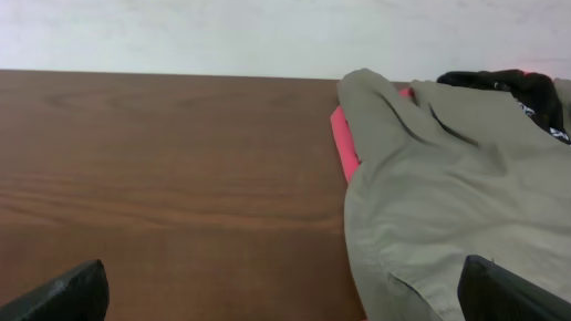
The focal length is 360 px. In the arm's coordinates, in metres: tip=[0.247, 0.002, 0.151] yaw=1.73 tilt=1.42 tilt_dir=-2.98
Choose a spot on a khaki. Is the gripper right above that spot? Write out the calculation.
Khaki: at (484, 203)
Spot straight below the gripper: below the image
Error right in the image ≈ 0.182 m
Error up in the image ≈ 0.186 m
Image right, in the arm's axes = (cos(yaw), sin(yaw)) = (cos(1.73), sin(1.73)) = (-0.159, 0.987)
Image up, in the arm's axes = (-sin(yaw), cos(yaw)) = (-0.987, -0.159)
Move = error right * image right + error up * image up = 0.182 * (-0.159, 0.987) + 0.186 * (-0.987, -0.159) = (-0.213, 0.150) m
Target = tip + move = (0.247, 0.002) + (-0.213, 0.150) = (0.034, 0.152) m
Distance to move = sqrt((-0.213)^2 + 0.150^2) = 0.261 m
Lined up (within 0.02 m)? 0.261 >= 0.02, so no
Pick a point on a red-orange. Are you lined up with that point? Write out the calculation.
Red-orange: at (344, 141)
Spot straight below the gripper: below the image
Error right in the image ≈ 0.074 m
Error up in the image ≈ 0.306 m
Image right, in the arm's axes = (cos(yaw), sin(yaw)) = (cos(1.73), sin(1.73)) = (-0.159, 0.987)
Image up, in the arm's axes = (-sin(yaw), cos(yaw)) = (-0.987, -0.159)
Move = error right * image right + error up * image up = 0.074 * (-0.159, 0.987) + 0.306 * (-0.987, -0.159) = (-0.314, 0.024) m
Target = tip + move = (0.247, 0.002) + (-0.314, 0.024) = (-0.067, 0.026) m
Distance to move = sqrt((-0.314)^2 + 0.024^2) = 0.315 m
Lined up (within 0.02 m)? 0.315 >= 0.02, so no
